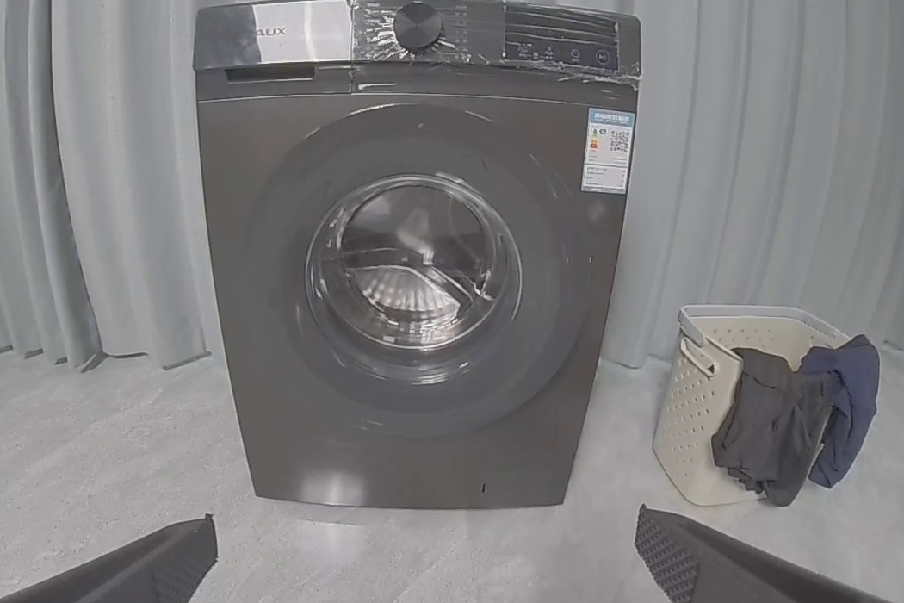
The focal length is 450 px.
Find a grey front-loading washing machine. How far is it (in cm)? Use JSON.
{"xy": [419, 168], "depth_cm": 57.1}
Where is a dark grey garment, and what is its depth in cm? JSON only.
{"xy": [770, 434], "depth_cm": 62.4}
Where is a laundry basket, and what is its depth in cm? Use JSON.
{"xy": [706, 365], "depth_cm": 73.9}
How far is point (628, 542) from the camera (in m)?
0.715
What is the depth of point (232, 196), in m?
0.584
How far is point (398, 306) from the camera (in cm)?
65.8
